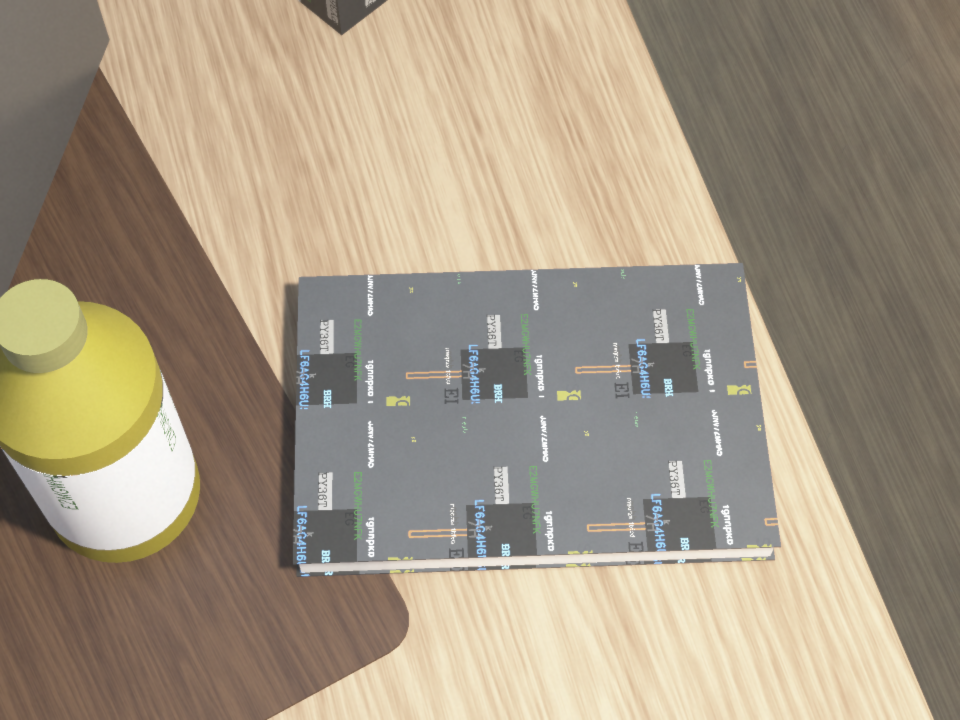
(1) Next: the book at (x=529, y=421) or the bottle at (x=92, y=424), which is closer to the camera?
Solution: the bottle
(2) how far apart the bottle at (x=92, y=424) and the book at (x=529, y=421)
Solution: about 19.3 centimetres
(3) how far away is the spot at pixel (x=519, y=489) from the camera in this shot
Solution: about 65.3 centimetres
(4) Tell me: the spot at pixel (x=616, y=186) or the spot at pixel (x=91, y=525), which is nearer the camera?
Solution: the spot at pixel (x=91, y=525)
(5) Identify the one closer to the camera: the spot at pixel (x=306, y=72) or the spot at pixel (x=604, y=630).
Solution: the spot at pixel (x=604, y=630)
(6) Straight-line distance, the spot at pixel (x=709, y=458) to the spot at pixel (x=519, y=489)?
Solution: about 8.1 centimetres
